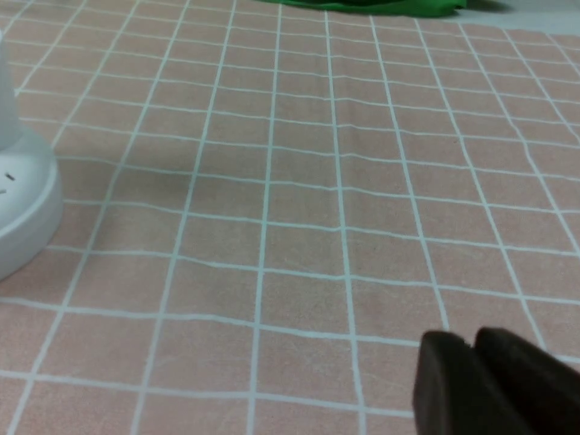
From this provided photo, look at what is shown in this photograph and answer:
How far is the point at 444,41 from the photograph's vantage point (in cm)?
56.5

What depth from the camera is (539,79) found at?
20.69 inches

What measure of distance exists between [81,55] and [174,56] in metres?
0.076

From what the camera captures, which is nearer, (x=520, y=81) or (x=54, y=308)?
(x=54, y=308)

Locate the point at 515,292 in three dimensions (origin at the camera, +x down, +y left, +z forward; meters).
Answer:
(0.042, -0.126, 0.314)

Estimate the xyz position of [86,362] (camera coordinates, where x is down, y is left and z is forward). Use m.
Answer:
(0.066, 0.092, 0.245)

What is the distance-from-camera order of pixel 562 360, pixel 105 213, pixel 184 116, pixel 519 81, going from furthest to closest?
pixel 519 81
pixel 184 116
pixel 105 213
pixel 562 360

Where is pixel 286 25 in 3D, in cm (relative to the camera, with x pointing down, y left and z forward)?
(-19.1, 0.4, 55.0)

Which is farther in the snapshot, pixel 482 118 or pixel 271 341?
pixel 482 118

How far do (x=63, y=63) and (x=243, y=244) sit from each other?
247mm

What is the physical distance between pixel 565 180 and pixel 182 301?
290 mm

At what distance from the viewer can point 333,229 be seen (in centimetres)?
33.4

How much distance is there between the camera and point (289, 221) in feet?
1.099

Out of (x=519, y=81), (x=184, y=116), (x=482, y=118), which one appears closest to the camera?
(x=184, y=116)

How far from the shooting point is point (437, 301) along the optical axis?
0.301 meters

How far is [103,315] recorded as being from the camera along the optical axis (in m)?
0.266

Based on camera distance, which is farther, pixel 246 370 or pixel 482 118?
pixel 482 118

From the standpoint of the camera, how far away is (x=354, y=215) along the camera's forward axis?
0.347 m

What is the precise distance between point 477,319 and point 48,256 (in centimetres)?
23.1

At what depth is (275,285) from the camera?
29.5cm

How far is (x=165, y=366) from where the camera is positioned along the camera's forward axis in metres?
0.250

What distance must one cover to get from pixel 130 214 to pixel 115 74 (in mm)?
170

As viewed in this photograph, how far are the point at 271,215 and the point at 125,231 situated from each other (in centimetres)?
8.8
